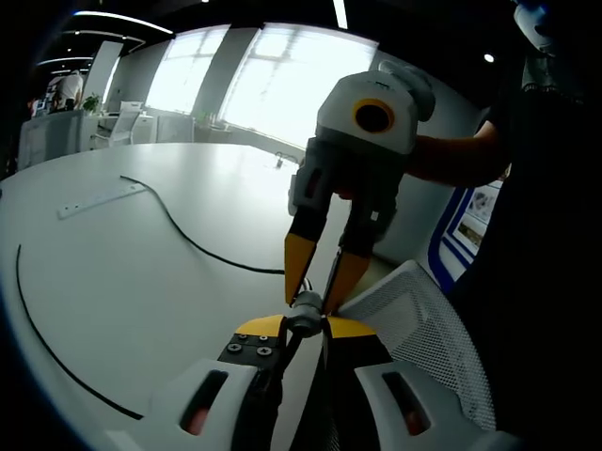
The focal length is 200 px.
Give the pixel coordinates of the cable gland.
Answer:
[303,304]

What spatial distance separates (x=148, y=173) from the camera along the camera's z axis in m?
0.525

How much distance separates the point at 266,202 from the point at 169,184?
13.63 inches

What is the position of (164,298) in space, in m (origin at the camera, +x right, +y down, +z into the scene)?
(-0.202, 0.101, 0.221)

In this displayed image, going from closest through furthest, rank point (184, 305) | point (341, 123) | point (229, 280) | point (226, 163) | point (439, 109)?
point (341, 123) → point (184, 305) → point (229, 280) → point (226, 163) → point (439, 109)

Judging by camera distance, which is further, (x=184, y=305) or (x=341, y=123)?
(x=184, y=305)

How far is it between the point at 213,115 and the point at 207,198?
2871 mm

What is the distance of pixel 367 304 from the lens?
0.312 meters

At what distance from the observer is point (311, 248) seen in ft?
0.446

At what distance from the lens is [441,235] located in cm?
171.7

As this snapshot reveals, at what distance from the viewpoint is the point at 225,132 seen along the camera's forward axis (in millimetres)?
2354

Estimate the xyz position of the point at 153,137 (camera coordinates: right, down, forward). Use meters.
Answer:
(-2.641, -1.585, 2.467)

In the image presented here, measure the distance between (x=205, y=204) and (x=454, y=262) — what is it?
187.7cm

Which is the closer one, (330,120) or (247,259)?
(330,120)

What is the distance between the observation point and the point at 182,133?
1.491 metres

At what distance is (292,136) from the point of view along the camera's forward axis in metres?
2.396

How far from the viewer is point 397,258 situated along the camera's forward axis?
2319mm

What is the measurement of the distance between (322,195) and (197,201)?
0.480 meters
